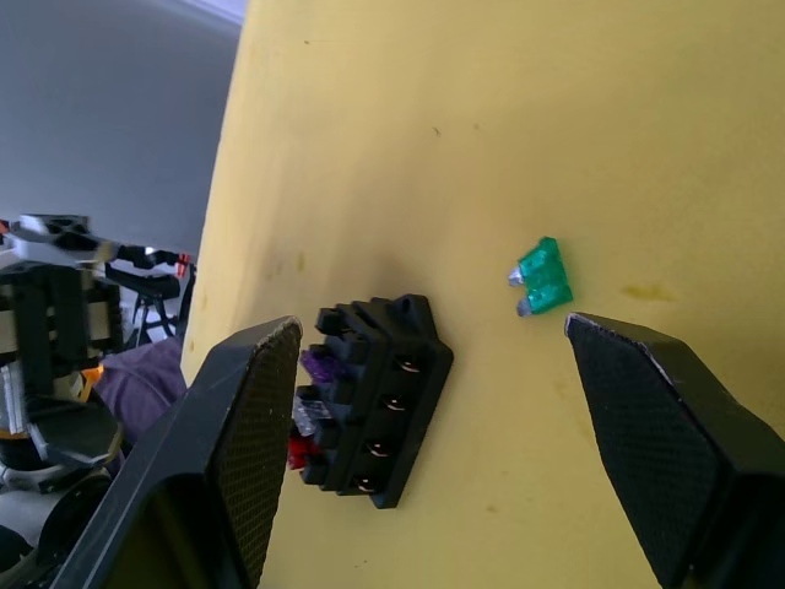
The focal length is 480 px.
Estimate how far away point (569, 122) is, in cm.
12.9
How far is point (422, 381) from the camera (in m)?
0.159
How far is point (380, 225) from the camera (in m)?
0.212
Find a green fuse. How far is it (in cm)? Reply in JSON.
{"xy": [541, 273], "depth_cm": 12.7}
